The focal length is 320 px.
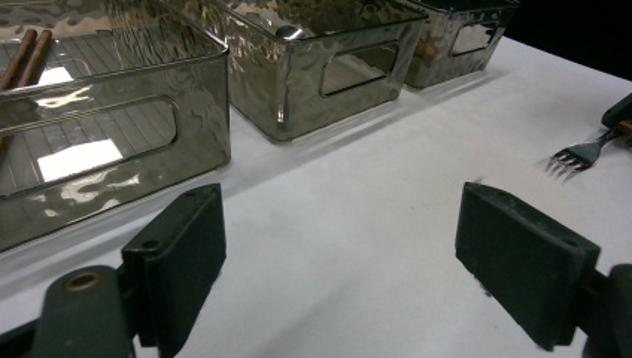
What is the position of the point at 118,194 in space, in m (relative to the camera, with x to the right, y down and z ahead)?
(-0.106, 0.008, 0.172)

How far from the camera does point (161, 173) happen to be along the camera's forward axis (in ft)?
0.602

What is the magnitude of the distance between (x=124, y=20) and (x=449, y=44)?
0.308m

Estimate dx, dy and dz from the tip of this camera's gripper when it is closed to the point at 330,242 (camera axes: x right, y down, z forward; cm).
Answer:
(-0.2, 2.8, 6.9)

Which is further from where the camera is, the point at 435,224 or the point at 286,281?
the point at 435,224

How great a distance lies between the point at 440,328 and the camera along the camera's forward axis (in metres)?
0.153

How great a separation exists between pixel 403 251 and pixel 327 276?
0.159 ft

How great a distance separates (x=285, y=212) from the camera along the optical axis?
0.194 meters

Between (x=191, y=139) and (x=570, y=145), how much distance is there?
0.324 m

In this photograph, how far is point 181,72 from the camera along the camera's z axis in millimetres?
156

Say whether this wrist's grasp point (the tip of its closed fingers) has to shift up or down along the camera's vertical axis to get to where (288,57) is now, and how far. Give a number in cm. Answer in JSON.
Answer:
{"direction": "up", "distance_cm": 8.0}

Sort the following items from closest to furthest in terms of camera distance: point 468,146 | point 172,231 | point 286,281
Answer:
point 172,231, point 286,281, point 468,146

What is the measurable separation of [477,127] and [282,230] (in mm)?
217

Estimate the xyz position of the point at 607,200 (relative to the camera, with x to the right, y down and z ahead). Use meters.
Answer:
(0.219, 0.016, 0.241)

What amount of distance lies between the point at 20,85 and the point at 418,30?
0.313m

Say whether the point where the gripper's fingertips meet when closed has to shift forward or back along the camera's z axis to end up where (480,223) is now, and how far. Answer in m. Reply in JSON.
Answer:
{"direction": "back", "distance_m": 0.025}

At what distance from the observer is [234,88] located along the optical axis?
0.253 metres

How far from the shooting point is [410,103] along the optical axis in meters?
0.315

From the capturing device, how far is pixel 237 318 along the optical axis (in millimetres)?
145

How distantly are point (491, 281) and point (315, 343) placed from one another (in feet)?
0.280

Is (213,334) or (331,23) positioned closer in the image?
(213,334)

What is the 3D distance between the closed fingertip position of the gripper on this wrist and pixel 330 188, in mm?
101

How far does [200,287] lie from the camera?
0.266ft

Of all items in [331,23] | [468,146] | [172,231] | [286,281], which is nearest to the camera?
[172,231]

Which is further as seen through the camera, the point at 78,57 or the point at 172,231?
the point at 78,57

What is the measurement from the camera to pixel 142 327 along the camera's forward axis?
66 millimetres

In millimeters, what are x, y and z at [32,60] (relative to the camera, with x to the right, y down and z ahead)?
(-237, -99, 268)
